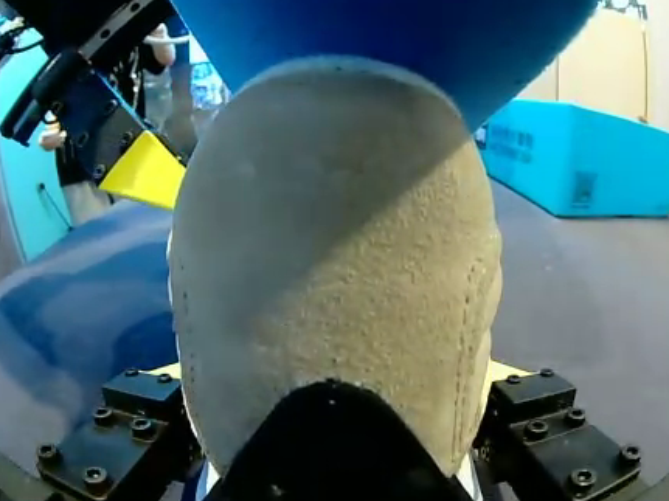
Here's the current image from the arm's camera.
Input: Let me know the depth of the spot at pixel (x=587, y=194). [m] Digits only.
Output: 0.319
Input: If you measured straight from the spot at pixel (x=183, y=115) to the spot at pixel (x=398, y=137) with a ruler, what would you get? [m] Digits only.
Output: 2.409
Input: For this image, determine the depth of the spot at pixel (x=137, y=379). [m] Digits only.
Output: 0.076
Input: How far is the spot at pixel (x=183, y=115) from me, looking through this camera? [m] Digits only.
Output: 1.998
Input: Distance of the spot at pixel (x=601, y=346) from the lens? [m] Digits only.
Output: 0.144
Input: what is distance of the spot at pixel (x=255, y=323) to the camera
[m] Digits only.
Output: 0.056
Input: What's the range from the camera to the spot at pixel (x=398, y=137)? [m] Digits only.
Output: 0.054
